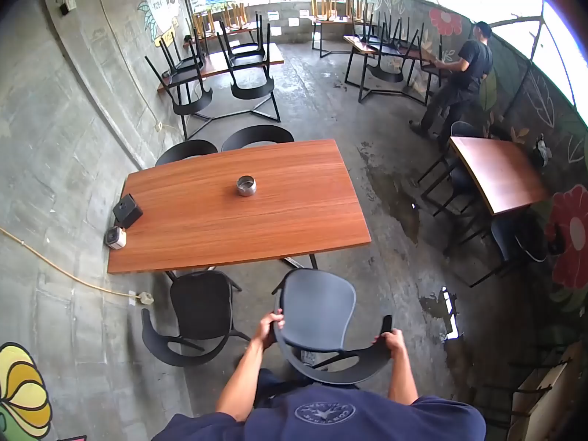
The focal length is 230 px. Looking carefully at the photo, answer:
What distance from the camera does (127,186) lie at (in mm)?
1046

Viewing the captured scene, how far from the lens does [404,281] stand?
1.506 m

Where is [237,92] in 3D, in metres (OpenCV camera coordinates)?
(-0.504, -1.192, 1.808)

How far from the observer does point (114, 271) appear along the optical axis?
31.70 inches

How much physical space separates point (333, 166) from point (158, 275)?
48.25 inches

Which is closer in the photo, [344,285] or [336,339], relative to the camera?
[336,339]

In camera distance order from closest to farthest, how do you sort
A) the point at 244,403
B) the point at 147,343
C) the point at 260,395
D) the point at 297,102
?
the point at 244,403 → the point at 260,395 → the point at 147,343 → the point at 297,102

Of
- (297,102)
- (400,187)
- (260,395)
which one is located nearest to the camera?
(260,395)

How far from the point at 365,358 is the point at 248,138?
1.199 meters

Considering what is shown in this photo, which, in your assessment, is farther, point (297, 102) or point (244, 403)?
point (297, 102)

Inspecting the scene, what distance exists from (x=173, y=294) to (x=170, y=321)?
1.454 feet

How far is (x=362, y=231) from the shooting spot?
87.6 centimetres

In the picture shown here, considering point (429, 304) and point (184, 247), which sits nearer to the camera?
point (184, 247)

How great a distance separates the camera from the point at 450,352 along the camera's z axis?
120.5 cm

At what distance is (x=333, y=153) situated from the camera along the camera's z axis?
108.7 centimetres

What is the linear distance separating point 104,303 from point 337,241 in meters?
1.071

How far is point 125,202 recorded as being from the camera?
2.801ft

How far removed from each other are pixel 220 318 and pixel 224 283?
18.3 cm

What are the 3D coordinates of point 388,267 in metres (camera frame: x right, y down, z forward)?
(0.709, 0.347, 1.569)

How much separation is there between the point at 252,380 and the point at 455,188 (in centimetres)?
183.2

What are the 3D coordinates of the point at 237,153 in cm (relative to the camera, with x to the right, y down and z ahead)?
(-28.8, -35.0, 110.8)

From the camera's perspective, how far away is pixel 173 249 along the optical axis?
862mm

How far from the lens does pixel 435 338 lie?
1309 millimetres
